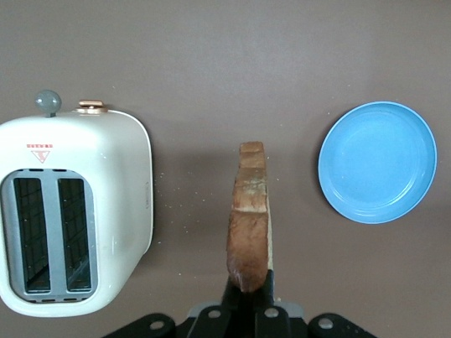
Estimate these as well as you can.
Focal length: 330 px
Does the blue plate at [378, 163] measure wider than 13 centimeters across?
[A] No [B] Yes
[B]
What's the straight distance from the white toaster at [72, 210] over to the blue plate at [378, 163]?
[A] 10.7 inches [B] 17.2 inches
[B]
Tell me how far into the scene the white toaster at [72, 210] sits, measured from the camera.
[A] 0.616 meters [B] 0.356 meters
[B]
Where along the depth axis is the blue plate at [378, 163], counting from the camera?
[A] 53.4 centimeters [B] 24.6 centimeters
[A]
